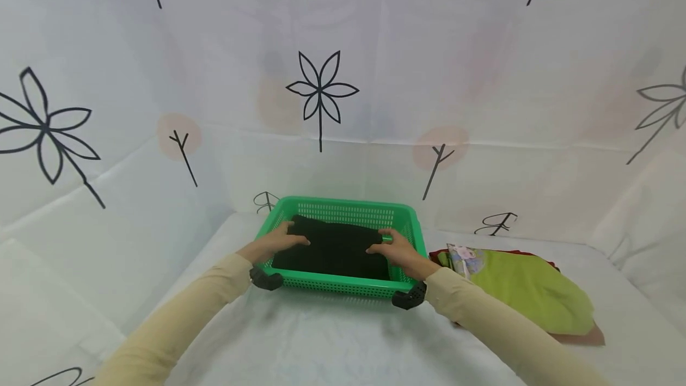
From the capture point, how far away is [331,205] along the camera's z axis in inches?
27.08

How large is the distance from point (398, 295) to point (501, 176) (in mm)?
380

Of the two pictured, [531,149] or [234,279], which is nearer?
[234,279]

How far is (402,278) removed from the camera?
57.2 cm

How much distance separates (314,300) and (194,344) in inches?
9.01

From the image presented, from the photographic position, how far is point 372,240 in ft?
2.902

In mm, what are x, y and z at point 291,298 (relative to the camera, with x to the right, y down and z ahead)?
(-107, 245, 528)

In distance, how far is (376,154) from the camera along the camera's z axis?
1.886 feet

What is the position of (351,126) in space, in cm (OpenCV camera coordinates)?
(1.8, -15.4, 53.2)

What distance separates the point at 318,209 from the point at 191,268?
345mm

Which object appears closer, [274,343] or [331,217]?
[274,343]

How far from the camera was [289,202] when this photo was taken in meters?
0.673

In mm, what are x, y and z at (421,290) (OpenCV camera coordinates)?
(123, 172, 409)

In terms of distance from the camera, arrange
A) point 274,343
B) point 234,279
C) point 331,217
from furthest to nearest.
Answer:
point 331,217, point 274,343, point 234,279

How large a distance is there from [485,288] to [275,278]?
1.330ft

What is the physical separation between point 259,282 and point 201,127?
1.444 feet

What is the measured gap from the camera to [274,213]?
609 millimetres

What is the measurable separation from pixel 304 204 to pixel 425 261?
1.204 feet

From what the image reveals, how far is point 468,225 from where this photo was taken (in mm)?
692

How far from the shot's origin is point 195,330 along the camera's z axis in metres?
0.328

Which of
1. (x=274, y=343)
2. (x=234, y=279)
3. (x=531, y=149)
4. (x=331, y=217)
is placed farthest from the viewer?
(x=331, y=217)

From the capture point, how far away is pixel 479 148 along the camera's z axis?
542 millimetres
